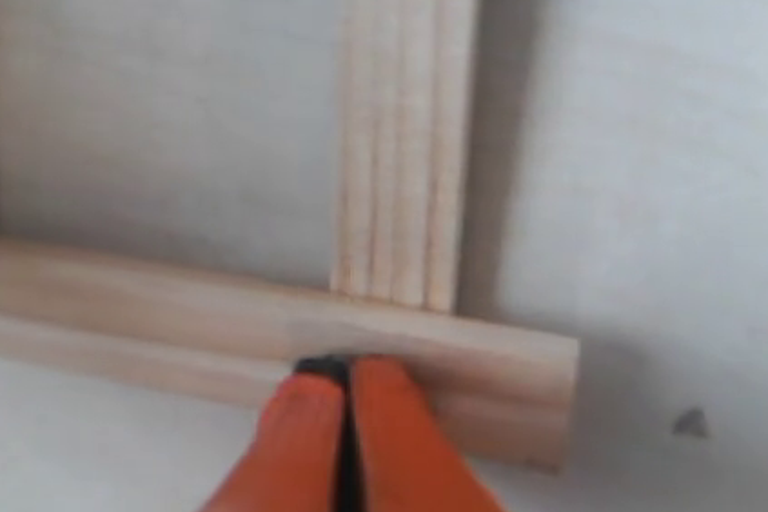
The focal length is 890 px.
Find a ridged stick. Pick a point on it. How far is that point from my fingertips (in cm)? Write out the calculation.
Where the fingertips would meet: at (349, 424), depth ≈ 12.0 cm
Ridged stick: at (411, 42), depth ≈ 10.9 cm
Forward = object depth − fingertip depth = 10.9 − 12.0 = -1.1 cm
Right of the fingertips ≈ 0.8 cm
Down from the fingertips ≈ -4.9 cm
Total distance = √(forward² + right² + down²) = √((-1.1)² + 0.8² + (-4.9)²) = 5.1 cm
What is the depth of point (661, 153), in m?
0.116
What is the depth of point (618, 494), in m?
0.132
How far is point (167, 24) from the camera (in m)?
0.129
